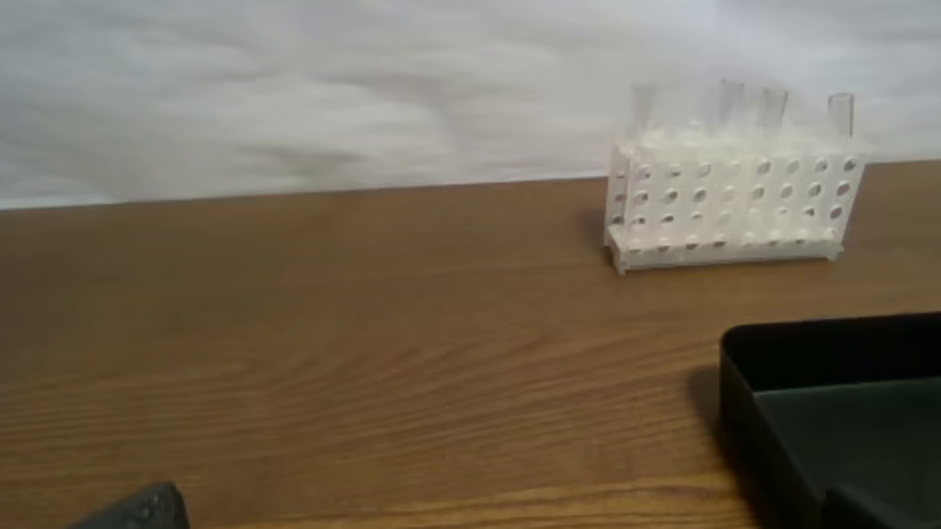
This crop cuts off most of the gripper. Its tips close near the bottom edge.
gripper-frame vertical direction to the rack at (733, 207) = down
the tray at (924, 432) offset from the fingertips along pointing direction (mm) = 214
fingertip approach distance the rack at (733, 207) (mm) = 379
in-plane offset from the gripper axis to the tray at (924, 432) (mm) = right 216 and down 148
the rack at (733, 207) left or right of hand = right
